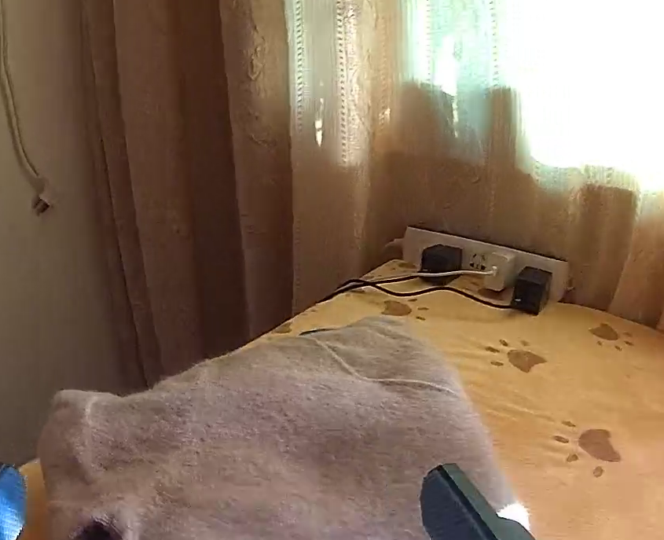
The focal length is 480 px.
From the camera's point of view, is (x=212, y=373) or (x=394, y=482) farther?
(x=212, y=373)

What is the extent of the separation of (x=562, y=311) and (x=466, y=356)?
7.86 inches

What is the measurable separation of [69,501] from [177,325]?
0.745m

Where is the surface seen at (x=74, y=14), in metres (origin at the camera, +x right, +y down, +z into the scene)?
(-0.456, -0.512, 0.744)

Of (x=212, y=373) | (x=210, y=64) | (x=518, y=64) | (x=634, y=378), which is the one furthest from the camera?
(x=210, y=64)

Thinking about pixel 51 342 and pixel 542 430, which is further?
pixel 51 342

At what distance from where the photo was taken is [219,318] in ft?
2.904

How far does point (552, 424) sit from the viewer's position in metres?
0.331

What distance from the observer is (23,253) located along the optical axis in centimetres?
77.0

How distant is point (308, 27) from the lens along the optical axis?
59.1 centimetres

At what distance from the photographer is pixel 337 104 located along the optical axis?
0.616 m

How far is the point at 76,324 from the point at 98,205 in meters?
0.253

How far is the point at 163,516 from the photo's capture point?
157 mm

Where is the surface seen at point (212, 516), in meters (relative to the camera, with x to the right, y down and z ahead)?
(-0.043, 0.094, 0.164)

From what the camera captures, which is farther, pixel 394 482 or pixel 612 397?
pixel 612 397

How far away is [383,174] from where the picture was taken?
706 mm

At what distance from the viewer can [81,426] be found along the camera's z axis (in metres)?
0.209

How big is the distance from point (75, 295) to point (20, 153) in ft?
1.033

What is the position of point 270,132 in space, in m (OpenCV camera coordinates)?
(-0.081, -0.198, 0.674)

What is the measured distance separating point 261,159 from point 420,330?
363mm

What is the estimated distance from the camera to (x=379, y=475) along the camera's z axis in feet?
0.642

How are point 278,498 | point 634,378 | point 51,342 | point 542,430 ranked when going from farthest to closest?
point 51,342, point 634,378, point 542,430, point 278,498

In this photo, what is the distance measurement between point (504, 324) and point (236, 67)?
49.2 cm
